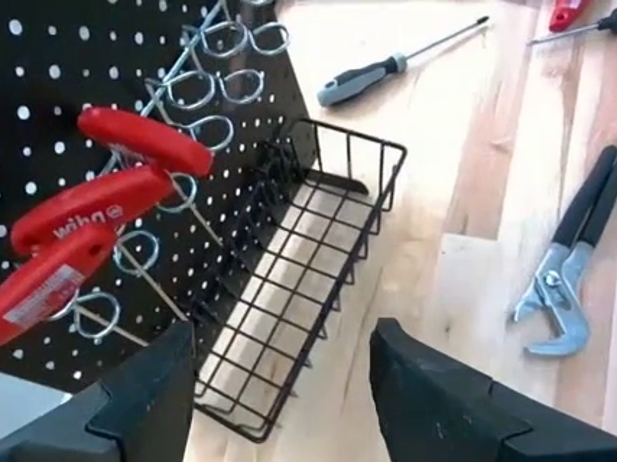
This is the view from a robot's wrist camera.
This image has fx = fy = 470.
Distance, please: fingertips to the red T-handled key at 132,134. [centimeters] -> From the fingertips, the distance to the red T-handled key at 132,134 comes to 13.6 cm.
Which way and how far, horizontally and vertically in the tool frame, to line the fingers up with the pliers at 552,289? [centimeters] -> To line the gripper up with the pliers at 552,289 in its own frame, it should move 23.2 cm to the right and 8.8 cm down.
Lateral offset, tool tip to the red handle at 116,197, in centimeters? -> Measured sideways from the fingers, the position of the red handle at 116,197 is 6.4 cm to the left.
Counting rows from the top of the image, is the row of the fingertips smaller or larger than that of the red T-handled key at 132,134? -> The row number is larger for the fingertips.
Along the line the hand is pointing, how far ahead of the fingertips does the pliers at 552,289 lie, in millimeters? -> Along the tool axis, the pliers at 552,289 sits beyond the tool tip by 239 mm.
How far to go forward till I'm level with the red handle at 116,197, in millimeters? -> The forward distance from the fingertips along the gripper's axis to the red handle at 116,197 is 100 mm.
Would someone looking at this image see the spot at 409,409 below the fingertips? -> Yes.
